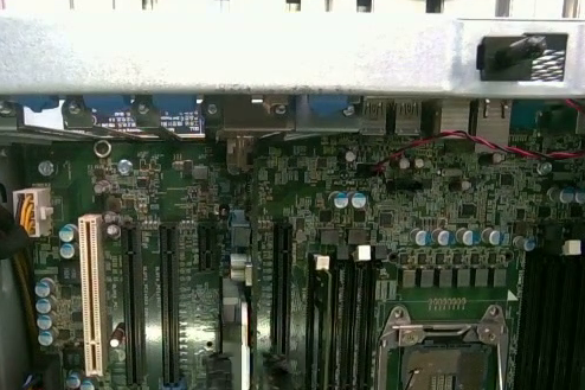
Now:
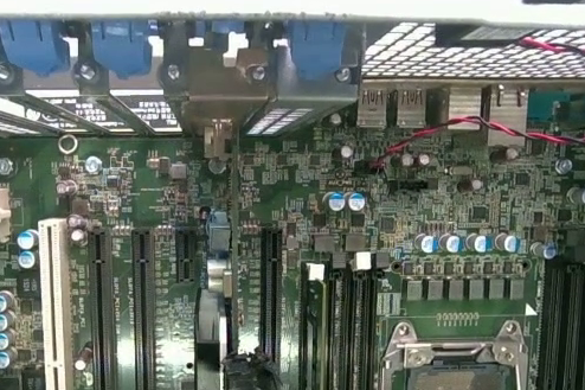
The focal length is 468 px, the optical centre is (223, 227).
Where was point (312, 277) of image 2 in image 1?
[318, 267]
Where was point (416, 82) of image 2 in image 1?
[412, 97]
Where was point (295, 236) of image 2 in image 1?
[303, 230]
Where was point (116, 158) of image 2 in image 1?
[145, 161]
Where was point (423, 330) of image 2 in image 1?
[416, 313]
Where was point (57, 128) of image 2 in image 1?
[95, 137]
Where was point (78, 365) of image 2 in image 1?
[113, 343]
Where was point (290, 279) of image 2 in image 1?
[299, 268]
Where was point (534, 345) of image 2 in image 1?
[514, 327]
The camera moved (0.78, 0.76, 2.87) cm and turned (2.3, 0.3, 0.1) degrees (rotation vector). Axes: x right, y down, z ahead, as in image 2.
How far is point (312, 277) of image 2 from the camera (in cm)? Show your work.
Same point in image 1: (318, 267)
Lens distortion: small
Without the rotation = (318, 267) rotated by (-2.3, -0.3, -0.1) degrees = (316, 286)
Shift in y = 286 - 277 = 9 px, too small to triangulate
Estimated depth ~ 21.0 cm
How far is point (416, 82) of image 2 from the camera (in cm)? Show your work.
Same point in image 1: (412, 97)
Lens distortion: small
Without the rotation = (412, 97) rotated by (-2.3, -0.3, -0.1) degrees = (407, 117)
Shift in y = 117 - 82 = 35 px
Pixels from centre = 117 - 227 = -110 px
Depth = (focal length * move down - pixels from centre * move ahead) / shift = (468 * 0.76 - (-110) * 2.87) / 35 = (355.68 - (-315.7)) / 35 = 671.38 / 35 = 19.2 cm
